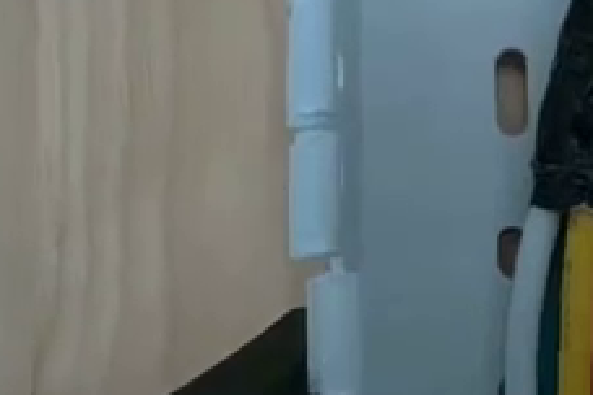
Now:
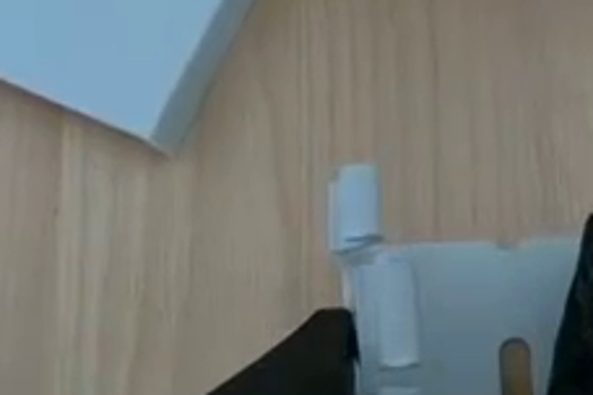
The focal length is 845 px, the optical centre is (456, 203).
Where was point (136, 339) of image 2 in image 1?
[122, 149]
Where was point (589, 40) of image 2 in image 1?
out of view
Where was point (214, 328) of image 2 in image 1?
[201, 137]
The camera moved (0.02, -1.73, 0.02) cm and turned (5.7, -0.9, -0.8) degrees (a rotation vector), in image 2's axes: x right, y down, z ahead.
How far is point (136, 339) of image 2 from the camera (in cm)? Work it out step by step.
Same point in image 1: (122, 149)
Lens distortion: small
Corrected for the turn = (122, 149) rotated by (-5.7, 0.9, 0.8) degrees = (138, 229)
Shift in y = 229 − 339 = -110 px
Pixels from centre = 229 − 203 = 26 px
Depth = (focal length × move down − pixels from centre × move ahead) ÷ shift = (845 × (-1.73) − 26 × 0.02) ÷ (-110) = (-1461.85 − 0.52) ÷ (-110) = -1462.37 ÷ (-110) = 13.3 cm
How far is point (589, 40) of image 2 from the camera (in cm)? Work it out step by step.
Same point in image 1: out of view, so can't triangulate
Estimated depth ≈ 13.8 cm
